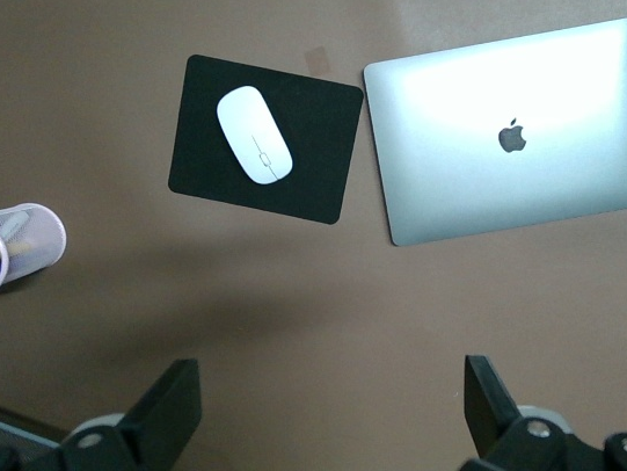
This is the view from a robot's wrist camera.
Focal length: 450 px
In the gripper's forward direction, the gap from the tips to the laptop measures 354 millimetres.
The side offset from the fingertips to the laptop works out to 185 millimetres to the right.
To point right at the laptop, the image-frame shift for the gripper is up.
